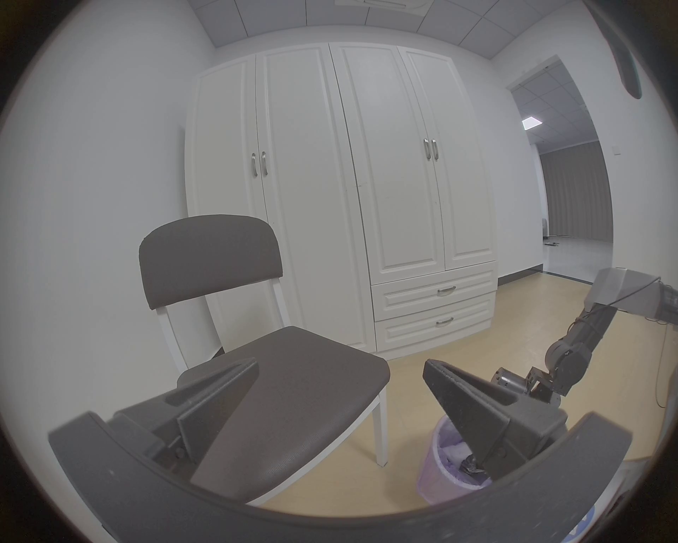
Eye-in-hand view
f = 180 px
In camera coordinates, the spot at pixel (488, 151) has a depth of 124.8 cm.
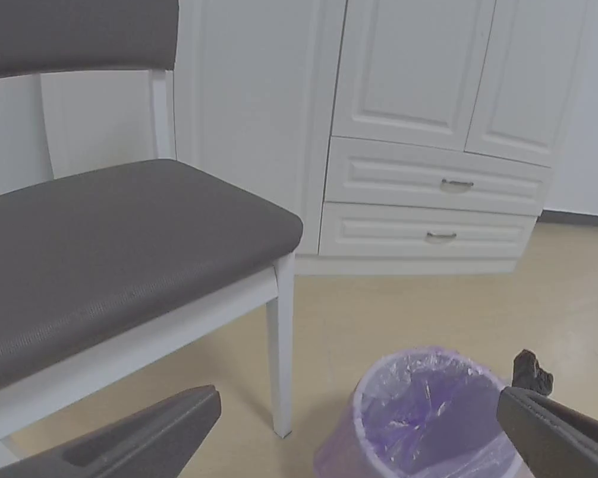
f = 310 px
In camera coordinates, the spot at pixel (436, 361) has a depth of 40.2 cm.
